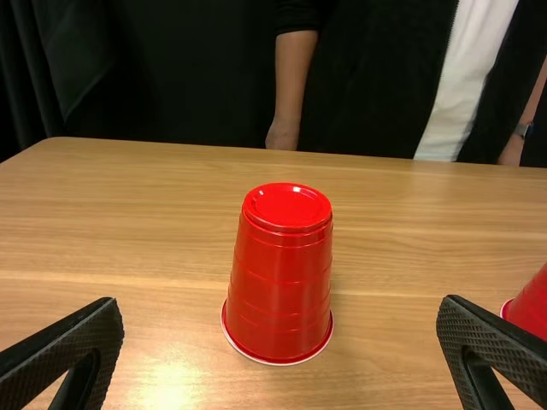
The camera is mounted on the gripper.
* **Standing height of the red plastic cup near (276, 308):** 113 millimetres
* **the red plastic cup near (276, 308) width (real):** 71 millimetres
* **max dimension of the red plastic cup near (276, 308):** 135 millimetres
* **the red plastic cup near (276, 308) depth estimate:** 230 millimetres
